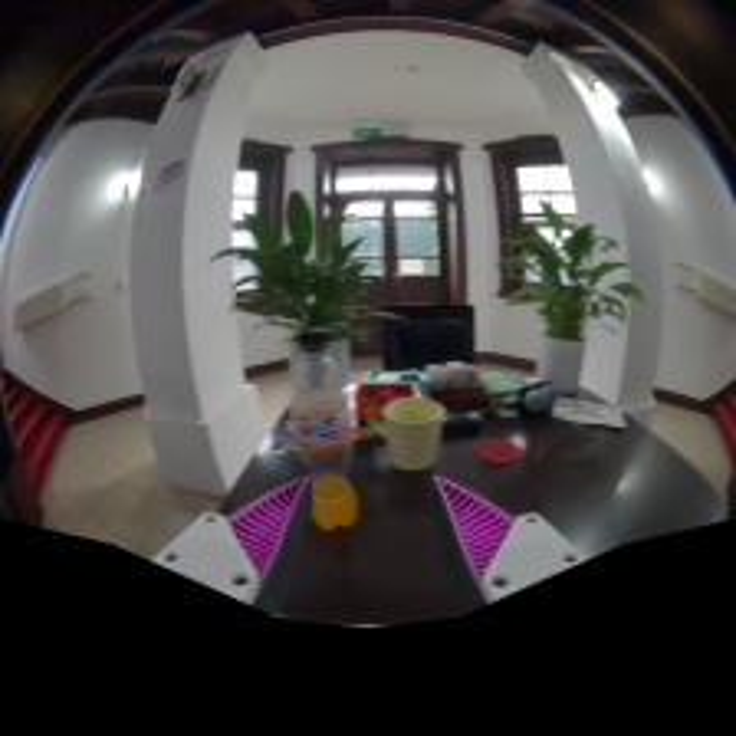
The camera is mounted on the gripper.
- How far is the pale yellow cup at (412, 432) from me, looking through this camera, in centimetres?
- The camera is 41.4 cm from the pale yellow cup at (412, 432).
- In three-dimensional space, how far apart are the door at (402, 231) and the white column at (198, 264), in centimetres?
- They're about 282.5 cm apart.
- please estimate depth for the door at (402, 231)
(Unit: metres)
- Somewhere near 3.304 m.
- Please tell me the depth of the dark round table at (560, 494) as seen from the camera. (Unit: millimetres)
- Depth: 352 mm.
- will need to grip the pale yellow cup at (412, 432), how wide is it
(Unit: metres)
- Around 0.081 m, I'd say.
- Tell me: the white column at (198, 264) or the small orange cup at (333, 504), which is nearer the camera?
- The nearer one is the small orange cup.
